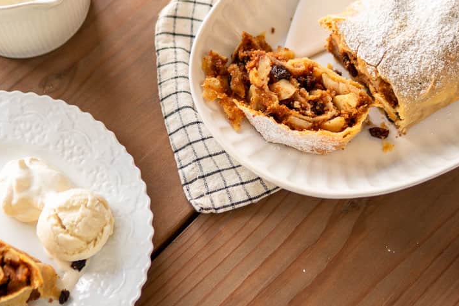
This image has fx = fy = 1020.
<question>How much distance separates the camera from the vanilla ice cream scoop seen at (75, 224)? In millimetres, please. No need to be exact.</question>
<answer>~700mm</answer>
<question>Straight-line distance, the vanilla ice cream scoop seen at (75, 224) to the spot at pixel (341, 216)? In millimetres, please. No need to be exact.</question>
<answer>~199mm</answer>
<question>Checking: how far is the white ceramic pitcher seen at (18, 17) from my camera right now? In millimetres, please. No need to be exact.</question>
<answer>~729mm</answer>
<question>How far back from the lens is the spot at pixel (341, 216)? In millimetres, please. No need to be exact.</question>
<answer>~761mm</answer>
<question>I'd like the distance from the camera to the spot at pixel (2, 124). In millimetres, please. No need to be exact.</question>
<answer>~754mm</answer>
